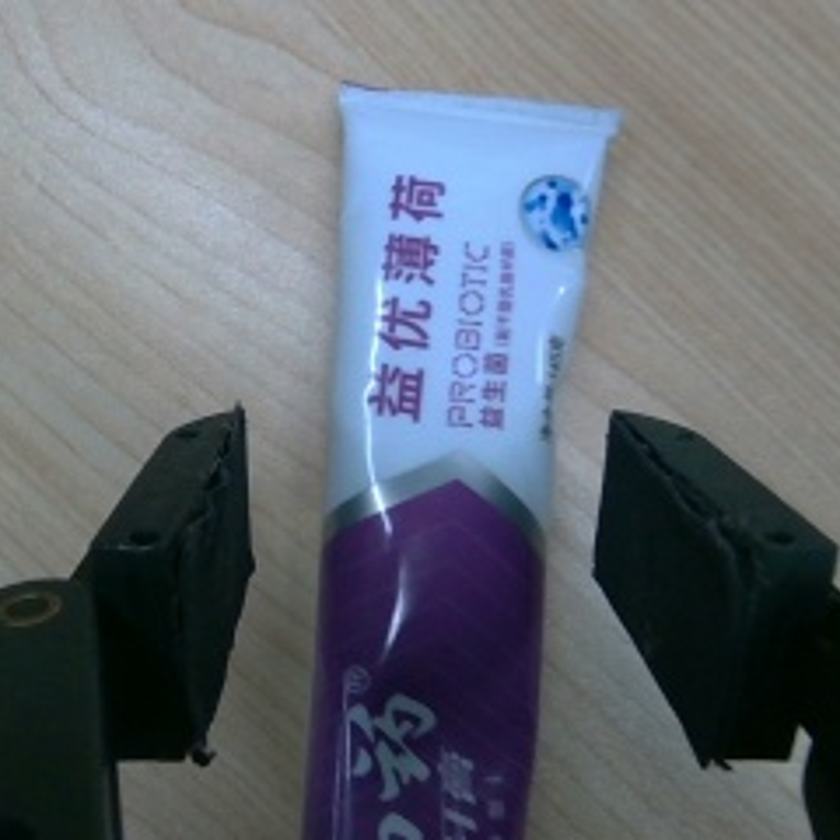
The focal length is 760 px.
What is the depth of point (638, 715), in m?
0.123
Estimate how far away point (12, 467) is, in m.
0.125
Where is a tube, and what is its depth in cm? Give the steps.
Location: (470, 166)
Edge pixels: (329, 463), (550, 474)
Size in the image = √((550 - 329)² + (474 - 463)²) = 221 px
True size ≈ 3.3 cm
Distance from the camera = focal length · true size / size in the image = 760 · 3.3 / 221 = 11.3 cm
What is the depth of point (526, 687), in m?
0.109
